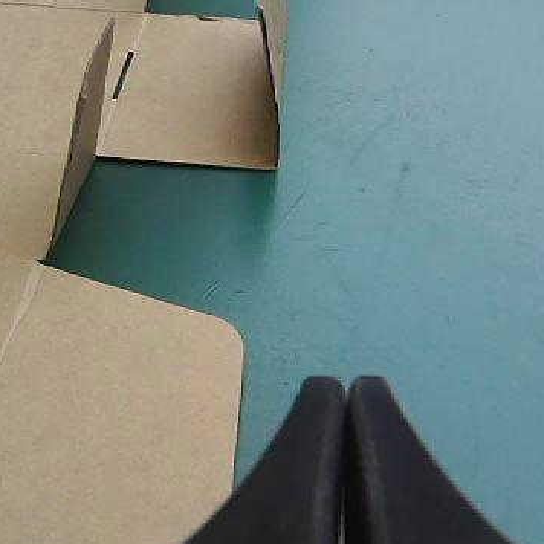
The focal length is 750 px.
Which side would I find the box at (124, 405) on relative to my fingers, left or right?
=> For alignment with the box at (124, 405), the direction of travel is left.
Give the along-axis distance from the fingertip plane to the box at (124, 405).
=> Looking down the gripper's axis, the fingertips are behind the box at (124, 405) by 163 millimeters.
